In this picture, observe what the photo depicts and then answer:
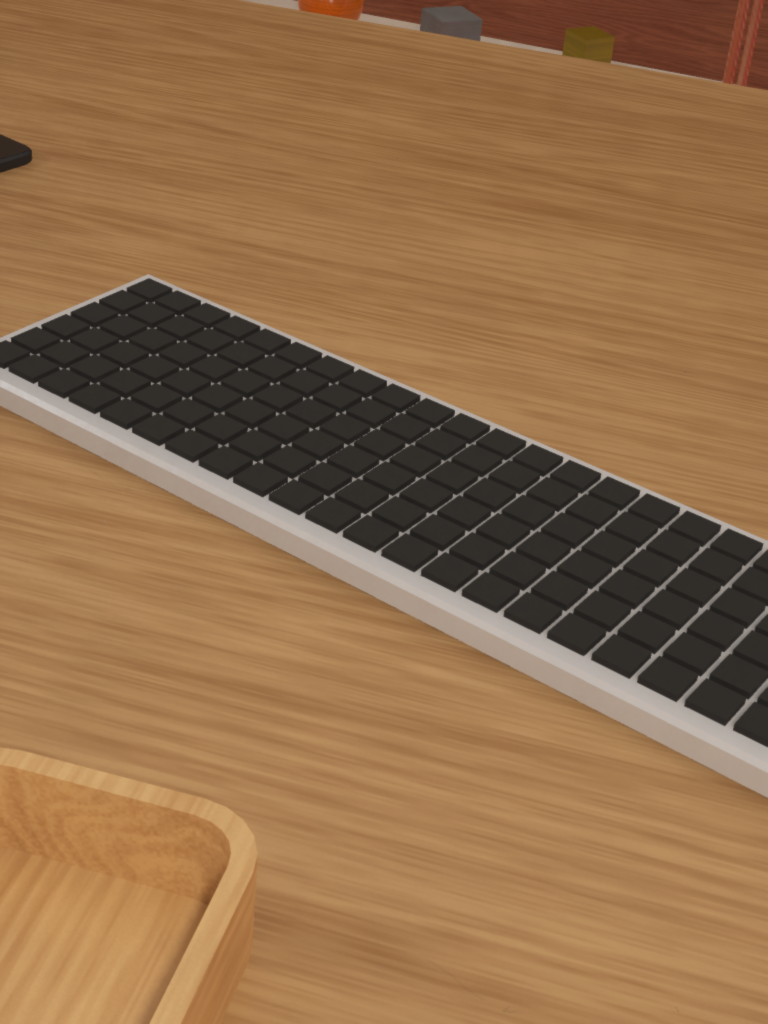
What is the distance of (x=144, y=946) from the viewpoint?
1.538 ft

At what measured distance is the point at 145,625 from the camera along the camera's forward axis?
59.9 centimetres

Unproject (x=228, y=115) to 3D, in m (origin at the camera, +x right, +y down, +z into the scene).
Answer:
(-0.102, -0.261, 1.056)

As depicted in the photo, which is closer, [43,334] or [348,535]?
[348,535]

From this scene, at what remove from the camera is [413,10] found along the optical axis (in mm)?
3526

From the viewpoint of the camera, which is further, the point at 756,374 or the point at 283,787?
the point at 756,374

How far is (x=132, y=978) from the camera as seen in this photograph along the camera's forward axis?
45.9cm

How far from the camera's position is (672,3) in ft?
10.934

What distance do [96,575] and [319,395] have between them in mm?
150

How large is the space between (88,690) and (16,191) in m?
0.448

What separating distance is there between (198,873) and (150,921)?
0.065ft

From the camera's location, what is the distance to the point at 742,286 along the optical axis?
0.899 meters

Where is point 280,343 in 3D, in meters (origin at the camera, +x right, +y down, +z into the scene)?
(-0.049, -0.080, 0.759)

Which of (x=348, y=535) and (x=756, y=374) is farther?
(x=756, y=374)

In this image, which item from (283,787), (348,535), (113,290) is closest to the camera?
(283,787)

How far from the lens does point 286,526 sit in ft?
2.095

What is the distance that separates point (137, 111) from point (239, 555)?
503mm

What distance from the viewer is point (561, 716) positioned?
22.67 inches

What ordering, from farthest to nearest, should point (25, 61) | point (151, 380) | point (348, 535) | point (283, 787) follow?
point (25, 61) → point (151, 380) → point (348, 535) → point (283, 787)

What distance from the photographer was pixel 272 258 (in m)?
0.877

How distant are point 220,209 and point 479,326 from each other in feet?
0.625

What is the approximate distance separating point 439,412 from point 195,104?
1.457 ft

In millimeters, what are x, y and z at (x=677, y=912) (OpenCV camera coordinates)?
(92, 125, 502)
